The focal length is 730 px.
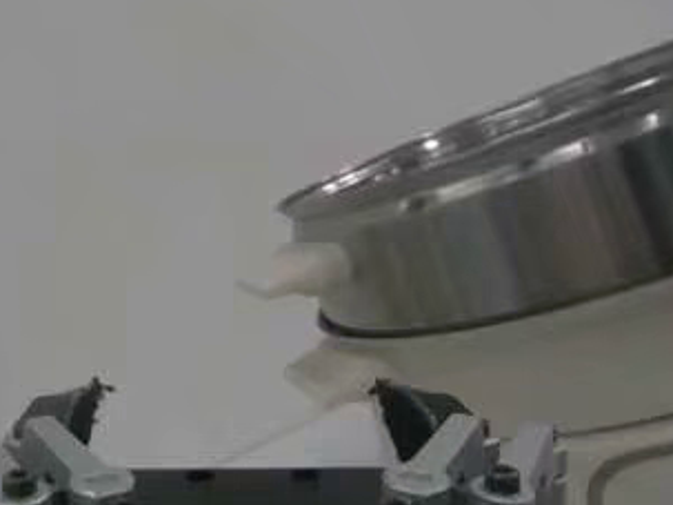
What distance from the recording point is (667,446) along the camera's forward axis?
30.0 centimetres

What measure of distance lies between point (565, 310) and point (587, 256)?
2.1 cm

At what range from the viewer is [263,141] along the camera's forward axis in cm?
62.6

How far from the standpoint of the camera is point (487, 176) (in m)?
0.290

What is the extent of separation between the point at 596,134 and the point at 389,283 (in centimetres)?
10.0

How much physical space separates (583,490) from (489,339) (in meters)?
0.067

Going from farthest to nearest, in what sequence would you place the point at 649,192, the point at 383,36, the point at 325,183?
the point at 383,36 > the point at 325,183 > the point at 649,192

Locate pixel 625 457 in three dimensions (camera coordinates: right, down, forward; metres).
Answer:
(0.107, 0.077, 0.302)

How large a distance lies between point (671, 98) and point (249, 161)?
39.6 cm

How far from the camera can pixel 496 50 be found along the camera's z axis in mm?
769

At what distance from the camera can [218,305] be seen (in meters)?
0.631

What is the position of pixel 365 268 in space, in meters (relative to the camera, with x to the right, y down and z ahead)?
(0.011, 0.007, 0.333)

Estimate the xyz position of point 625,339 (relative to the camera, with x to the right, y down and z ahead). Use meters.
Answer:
(0.104, 0.032, 0.295)

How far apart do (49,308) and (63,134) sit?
140mm

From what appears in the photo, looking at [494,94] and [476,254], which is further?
[494,94]

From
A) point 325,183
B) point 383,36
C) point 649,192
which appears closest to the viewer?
point 649,192

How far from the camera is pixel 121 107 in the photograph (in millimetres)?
573

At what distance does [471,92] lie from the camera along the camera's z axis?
759 millimetres

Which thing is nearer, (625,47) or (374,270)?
(374,270)

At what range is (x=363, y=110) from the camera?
0.664 m

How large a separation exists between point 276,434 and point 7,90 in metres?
0.390

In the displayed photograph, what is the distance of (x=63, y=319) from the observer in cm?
56.9

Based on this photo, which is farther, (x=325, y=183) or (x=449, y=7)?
(x=449, y=7)
